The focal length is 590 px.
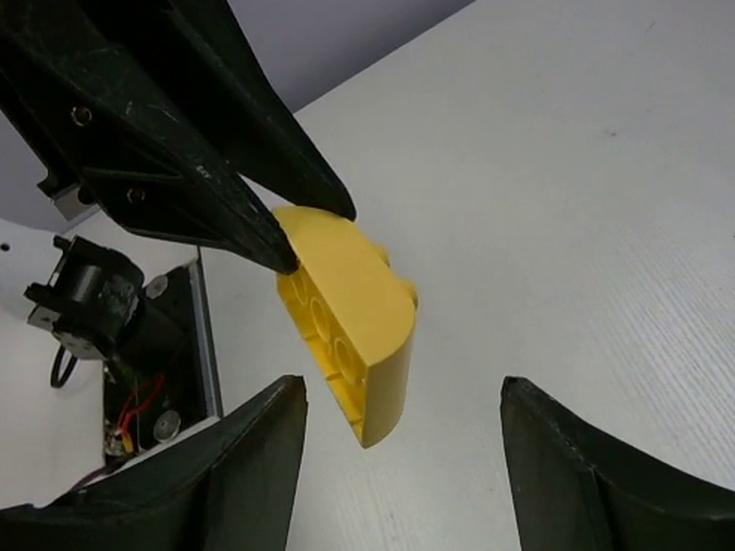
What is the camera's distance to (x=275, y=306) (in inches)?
22.27

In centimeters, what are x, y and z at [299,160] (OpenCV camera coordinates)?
(-1.9, -3.2, 17.0)

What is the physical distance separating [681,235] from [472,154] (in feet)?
0.681

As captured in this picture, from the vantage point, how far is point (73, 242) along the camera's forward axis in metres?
0.488

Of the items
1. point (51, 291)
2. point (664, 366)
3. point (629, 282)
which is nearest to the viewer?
point (664, 366)

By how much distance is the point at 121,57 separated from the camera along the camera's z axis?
15.7 cm

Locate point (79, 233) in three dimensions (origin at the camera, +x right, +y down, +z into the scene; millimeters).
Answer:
(-381, -55, 804)

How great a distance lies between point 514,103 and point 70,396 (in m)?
0.546

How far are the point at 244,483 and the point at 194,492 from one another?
1.9 cm

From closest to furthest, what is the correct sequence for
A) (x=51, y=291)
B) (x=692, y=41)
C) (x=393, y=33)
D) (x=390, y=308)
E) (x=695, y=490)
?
(x=695, y=490) → (x=390, y=308) → (x=51, y=291) → (x=692, y=41) → (x=393, y=33)

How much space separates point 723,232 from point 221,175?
38.3 centimetres

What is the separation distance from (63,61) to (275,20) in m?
0.599

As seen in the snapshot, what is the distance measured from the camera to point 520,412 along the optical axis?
117mm

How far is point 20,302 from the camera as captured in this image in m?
0.467

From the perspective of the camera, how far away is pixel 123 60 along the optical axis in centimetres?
15.7

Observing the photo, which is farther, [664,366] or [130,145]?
[664,366]

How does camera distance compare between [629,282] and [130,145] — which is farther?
[629,282]

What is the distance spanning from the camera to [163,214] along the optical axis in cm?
19.3

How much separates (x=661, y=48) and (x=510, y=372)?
0.335 m

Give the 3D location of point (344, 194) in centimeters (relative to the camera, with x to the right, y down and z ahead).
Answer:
(-0.6, -2.3, 16.9)

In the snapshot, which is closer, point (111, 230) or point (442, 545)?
point (442, 545)

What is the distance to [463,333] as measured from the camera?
17.98 inches

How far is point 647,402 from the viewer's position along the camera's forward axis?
36.7cm
